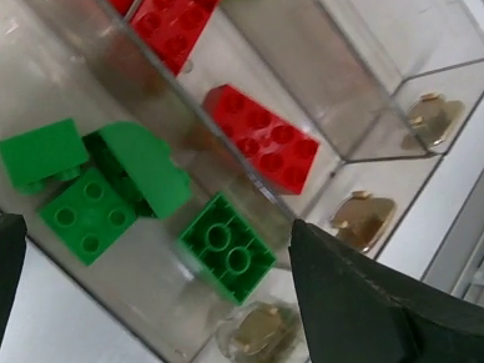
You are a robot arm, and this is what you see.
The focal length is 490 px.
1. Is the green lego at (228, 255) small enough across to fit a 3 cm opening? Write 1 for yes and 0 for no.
0
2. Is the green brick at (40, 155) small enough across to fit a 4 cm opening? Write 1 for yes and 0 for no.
1
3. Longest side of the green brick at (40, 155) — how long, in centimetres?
3.1
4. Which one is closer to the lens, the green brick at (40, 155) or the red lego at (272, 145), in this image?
green brick
